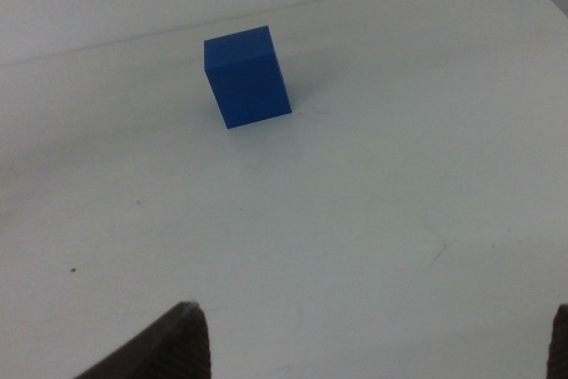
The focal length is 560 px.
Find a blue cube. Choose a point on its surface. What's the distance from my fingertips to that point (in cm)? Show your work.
Where the fingertips would meet: pixel (376, 345), depth ≈ 11.9 cm
Blue cube: pixel (243, 70), depth ≈ 40.8 cm
Forward = object depth − fingertip depth = 40.8 − 11.9 = 28.9 cm
Right of the fingertips ≈ -7.8 cm
Down from the fingertips ≈ -12.0 cm
Distance = √(forward² + right² + down²) = √(28.9² + (-7.8)² + (-12.0)²) = 32.2 cm
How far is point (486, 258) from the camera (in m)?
0.290
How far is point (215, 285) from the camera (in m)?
0.308
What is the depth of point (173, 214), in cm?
36.4
